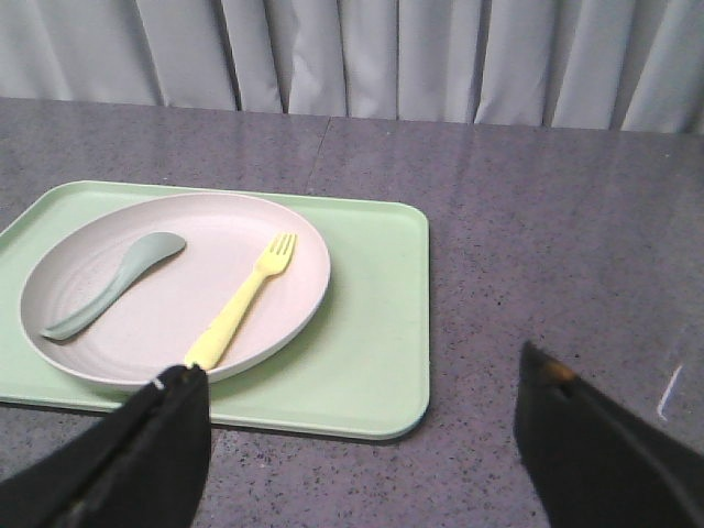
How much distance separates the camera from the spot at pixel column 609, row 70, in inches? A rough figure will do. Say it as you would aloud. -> twenty-six inches
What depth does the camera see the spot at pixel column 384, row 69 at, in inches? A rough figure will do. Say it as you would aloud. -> twenty-eight inches
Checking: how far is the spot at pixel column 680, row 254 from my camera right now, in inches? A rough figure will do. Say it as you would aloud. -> nineteen inches
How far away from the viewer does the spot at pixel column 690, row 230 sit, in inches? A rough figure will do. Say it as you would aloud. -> twenty-one inches
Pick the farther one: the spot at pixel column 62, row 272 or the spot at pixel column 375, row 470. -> the spot at pixel column 62, row 272
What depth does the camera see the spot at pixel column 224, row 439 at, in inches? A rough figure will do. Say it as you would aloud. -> thirteen inches
